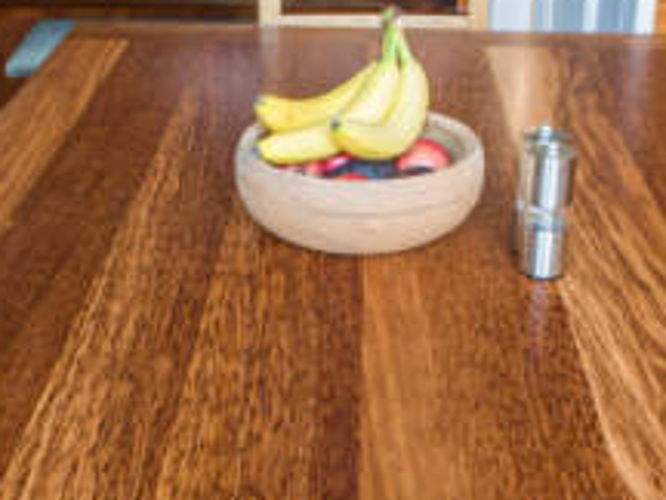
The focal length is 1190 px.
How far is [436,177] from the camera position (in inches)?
44.1

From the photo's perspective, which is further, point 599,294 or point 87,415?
point 599,294

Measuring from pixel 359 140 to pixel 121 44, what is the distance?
0.79 m

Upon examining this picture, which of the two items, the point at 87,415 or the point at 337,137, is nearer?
the point at 87,415

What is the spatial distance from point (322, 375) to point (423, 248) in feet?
0.84

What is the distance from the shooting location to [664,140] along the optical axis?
1460mm

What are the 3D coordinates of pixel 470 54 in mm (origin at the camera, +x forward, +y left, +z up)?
(1844, -210, 296)

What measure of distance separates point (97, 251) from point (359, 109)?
0.95 ft

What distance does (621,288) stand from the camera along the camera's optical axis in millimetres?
1093

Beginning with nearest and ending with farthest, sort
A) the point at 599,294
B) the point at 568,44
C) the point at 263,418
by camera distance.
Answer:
the point at 263,418
the point at 599,294
the point at 568,44

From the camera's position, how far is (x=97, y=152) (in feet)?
4.64

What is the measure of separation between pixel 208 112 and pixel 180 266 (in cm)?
45

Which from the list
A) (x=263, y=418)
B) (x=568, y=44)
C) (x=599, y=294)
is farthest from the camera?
(x=568, y=44)

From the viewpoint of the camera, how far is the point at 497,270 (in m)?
1.13

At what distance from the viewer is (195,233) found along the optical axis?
121 cm

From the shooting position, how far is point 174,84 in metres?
1.66

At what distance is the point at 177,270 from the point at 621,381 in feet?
1.41

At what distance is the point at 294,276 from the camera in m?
1.12

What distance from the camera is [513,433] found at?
2.86 feet

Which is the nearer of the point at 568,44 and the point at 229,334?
the point at 229,334

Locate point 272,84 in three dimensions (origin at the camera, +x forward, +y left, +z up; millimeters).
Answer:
(1670, 82, 225)

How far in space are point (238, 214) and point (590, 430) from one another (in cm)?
50

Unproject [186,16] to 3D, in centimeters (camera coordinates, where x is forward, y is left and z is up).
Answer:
(317, 38, 60)
